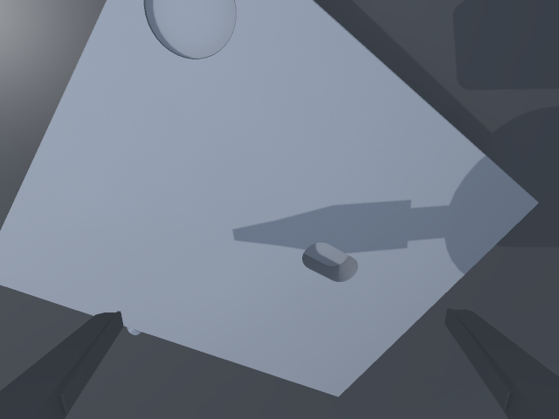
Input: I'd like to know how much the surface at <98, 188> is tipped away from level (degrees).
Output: 0 deg
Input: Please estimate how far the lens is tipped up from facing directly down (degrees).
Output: 29 deg
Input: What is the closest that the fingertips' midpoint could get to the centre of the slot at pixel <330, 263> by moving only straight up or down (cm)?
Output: 5.0 centimeters
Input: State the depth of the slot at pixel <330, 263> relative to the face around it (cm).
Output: 1.5 centimeters
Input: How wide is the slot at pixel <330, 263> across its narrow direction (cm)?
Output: 1.7 centimeters
